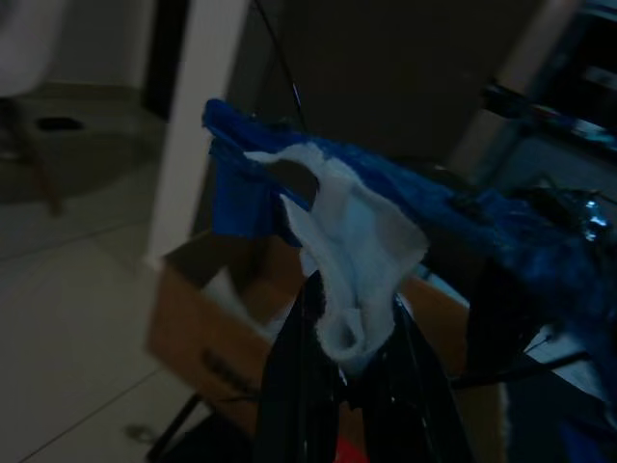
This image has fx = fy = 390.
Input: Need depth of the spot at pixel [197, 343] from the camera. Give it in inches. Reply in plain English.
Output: The spot at pixel [197, 343] sits about 19.3 in away.
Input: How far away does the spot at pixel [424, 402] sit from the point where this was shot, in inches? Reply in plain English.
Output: That's 2.6 in.
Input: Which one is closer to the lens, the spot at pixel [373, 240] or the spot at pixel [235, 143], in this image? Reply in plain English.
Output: The spot at pixel [373, 240].
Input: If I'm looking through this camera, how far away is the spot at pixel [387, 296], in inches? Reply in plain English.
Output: It's roughly 2.8 in from the lens.
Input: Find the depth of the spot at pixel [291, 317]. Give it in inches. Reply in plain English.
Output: The camera is 3.1 in from the spot at pixel [291, 317].
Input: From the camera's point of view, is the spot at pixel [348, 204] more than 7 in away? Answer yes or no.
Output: no
